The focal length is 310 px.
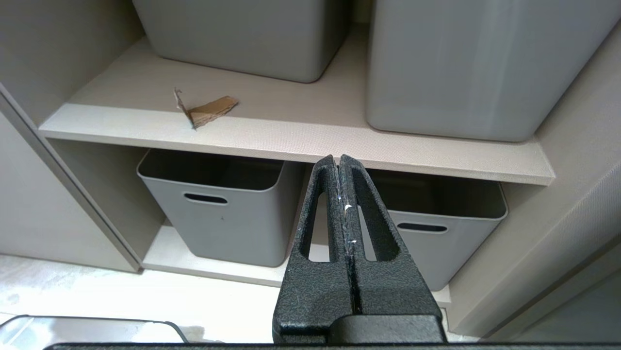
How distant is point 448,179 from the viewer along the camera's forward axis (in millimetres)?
752

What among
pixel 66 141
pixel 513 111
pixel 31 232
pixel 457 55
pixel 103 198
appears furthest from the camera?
pixel 31 232

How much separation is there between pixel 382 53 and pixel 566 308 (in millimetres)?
499

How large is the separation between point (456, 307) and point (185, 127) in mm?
651

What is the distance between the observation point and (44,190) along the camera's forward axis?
52.8 cm

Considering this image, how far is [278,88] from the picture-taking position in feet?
1.72

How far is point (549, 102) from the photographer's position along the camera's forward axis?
1.247 feet

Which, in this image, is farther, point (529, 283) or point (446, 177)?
point (446, 177)

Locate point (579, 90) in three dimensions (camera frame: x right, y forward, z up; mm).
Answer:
(320, 370, 103)

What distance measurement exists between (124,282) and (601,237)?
0.90m

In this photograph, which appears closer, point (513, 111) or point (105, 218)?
point (513, 111)

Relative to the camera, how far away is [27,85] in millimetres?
426

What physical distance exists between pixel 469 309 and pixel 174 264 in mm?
652

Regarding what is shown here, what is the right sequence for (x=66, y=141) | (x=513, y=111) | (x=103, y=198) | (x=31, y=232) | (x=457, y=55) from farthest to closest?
(x=31, y=232) → (x=103, y=198) → (x=66, y=141) → (x=513, y=111) → (x=457, y=55)

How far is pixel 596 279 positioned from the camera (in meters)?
0.44

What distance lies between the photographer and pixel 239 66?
539mm

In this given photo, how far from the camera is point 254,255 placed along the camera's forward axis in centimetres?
69.9

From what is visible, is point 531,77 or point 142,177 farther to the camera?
point 142,177

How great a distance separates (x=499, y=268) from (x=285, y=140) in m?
0.43

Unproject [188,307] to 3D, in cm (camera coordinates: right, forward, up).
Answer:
(-27.7, 70.2, -29.4)

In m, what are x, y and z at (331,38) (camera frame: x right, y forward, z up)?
(0.033, 0.528, 0.233)

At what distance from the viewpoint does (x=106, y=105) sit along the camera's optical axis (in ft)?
1.59

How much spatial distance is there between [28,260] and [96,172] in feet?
1.41
